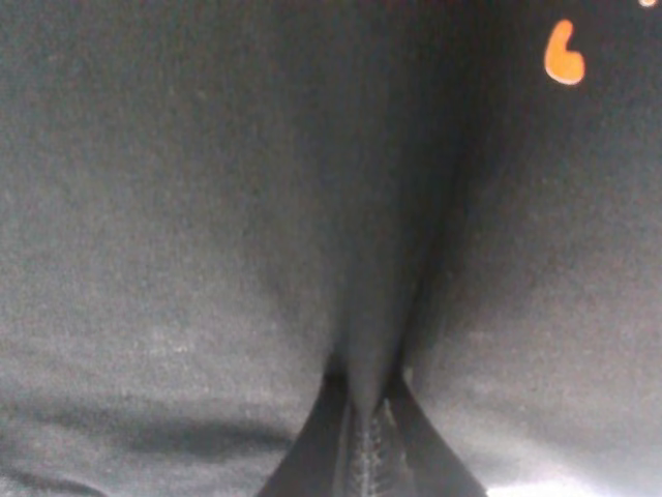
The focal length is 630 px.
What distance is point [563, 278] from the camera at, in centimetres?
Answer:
Depth: 10.6 cm.
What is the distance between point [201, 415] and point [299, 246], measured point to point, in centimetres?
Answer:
Around 5.3 cm, point to point.
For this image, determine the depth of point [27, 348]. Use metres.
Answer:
Its depth is about 0.128 m.
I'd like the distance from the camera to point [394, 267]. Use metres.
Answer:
I'd say 0.108 m.
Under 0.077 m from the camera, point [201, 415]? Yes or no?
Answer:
no
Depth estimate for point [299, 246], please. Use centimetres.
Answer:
It's roughly 10.7 cm from the lens.
